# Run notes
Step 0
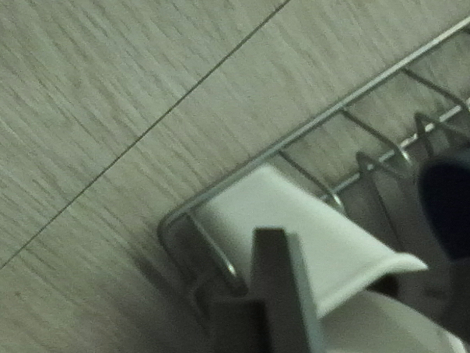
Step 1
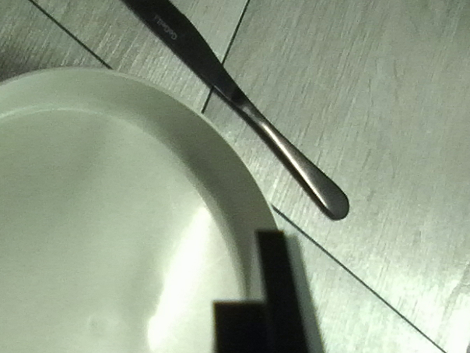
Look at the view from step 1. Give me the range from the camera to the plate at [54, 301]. ~16.2 inches
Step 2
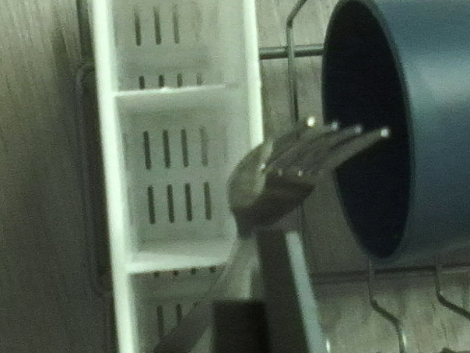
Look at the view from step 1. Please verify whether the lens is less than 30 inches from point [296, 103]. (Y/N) Y
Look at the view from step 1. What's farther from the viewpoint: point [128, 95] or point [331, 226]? Point [331, 226]
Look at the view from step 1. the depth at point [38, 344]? ~15.8 inches
